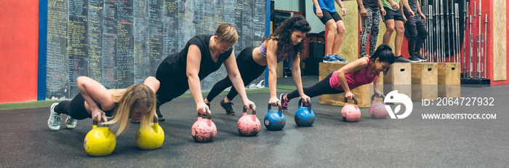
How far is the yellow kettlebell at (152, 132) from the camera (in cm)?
227.3
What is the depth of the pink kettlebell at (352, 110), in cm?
342.4
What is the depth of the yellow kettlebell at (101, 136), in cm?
209.2
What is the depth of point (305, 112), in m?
3.170
